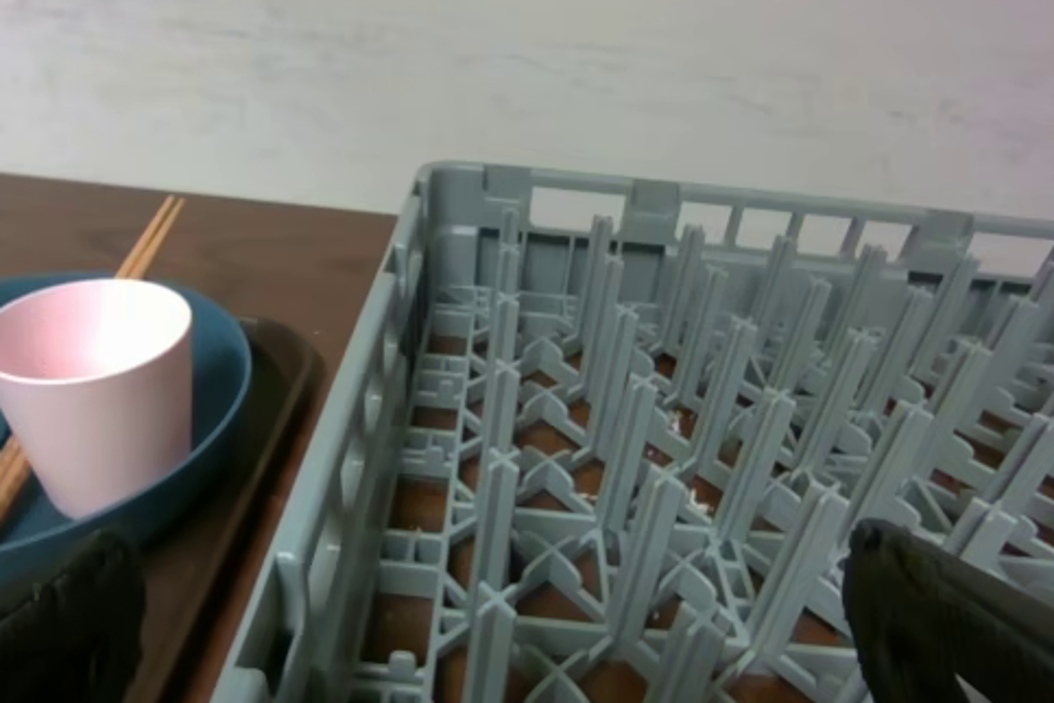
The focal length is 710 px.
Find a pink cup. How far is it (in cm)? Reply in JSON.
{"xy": [84, 352], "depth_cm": 30.6}
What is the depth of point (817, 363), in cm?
43.9
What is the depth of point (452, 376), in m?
0.397
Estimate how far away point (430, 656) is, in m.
0.247
